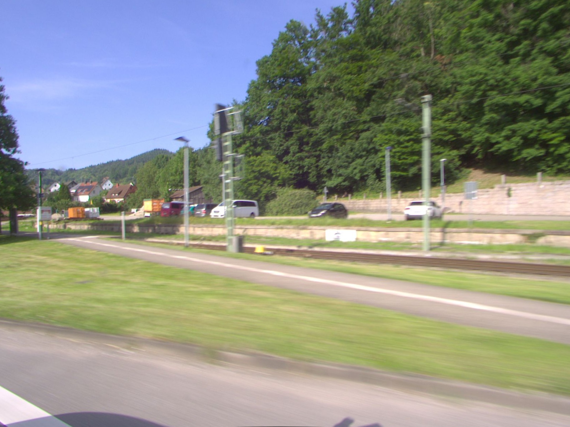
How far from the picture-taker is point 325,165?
58.0m

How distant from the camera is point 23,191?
77.7ft

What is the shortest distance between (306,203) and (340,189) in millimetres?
14714

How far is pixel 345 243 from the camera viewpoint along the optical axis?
72.7ft

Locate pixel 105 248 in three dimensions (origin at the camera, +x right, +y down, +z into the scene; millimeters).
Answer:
(-8076, 1496, 15515)

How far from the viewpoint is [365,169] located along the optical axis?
53160 mm

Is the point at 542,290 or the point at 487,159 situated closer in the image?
the point at 542,290

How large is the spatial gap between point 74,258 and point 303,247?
11813 millimetres

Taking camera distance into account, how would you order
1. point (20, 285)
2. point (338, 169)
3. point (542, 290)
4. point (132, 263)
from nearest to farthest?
point (542, 290) < point (20, 285) < point (132, 263) < point (338, 169)

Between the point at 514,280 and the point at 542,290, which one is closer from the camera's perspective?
the point at 542,290

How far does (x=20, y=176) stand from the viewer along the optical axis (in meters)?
24.2

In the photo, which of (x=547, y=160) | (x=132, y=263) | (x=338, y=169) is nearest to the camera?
(x=132, y=263)

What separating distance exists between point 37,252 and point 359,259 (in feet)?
46.5

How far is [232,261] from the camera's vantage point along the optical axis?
11090mm

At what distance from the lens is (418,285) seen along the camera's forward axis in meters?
7.40

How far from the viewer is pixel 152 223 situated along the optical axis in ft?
116

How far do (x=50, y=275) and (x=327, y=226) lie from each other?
1748 centimetres

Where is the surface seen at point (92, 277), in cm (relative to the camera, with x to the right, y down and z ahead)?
(-497, 158, 891)

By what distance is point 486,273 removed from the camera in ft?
36.6

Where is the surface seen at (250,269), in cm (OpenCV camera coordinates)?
(-94, 148, 954)

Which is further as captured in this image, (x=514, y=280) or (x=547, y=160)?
(x=547, y=160)

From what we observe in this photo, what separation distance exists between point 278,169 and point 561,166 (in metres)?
33.5

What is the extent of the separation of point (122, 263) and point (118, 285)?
149 inches
